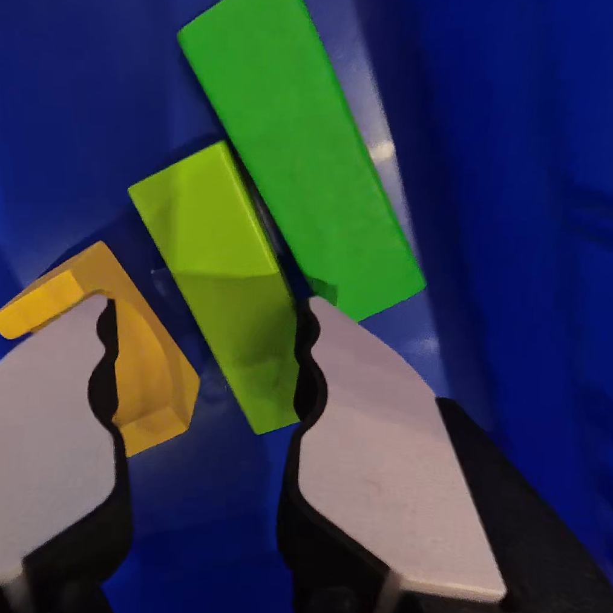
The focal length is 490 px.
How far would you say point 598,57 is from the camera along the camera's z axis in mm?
87

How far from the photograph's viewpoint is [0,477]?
0.065 m

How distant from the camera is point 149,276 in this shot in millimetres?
153

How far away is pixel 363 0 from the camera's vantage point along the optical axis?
0.134 m

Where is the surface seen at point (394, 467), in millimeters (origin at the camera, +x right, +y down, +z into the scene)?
(12, 26, 81)

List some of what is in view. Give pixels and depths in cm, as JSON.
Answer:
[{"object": "long darker green block", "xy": [291, 134], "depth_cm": 12.7}, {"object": "yellow arch block", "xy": [134, 353], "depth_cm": 13.7}, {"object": "lime-green block", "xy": [222, 272], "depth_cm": 13.6}]

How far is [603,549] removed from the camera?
0.475 feet

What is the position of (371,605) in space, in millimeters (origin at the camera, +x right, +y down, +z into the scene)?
(8, 41, 67)

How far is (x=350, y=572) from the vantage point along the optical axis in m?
0.067

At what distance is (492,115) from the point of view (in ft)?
0.392

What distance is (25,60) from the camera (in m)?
0.128
